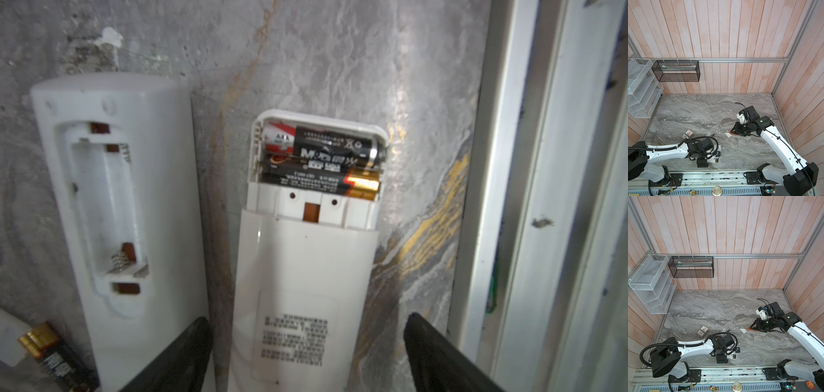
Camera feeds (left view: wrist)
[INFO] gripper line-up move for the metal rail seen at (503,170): 82 millimeters to the right and 58 millimeters up.
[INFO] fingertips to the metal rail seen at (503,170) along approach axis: 25 millimeters.
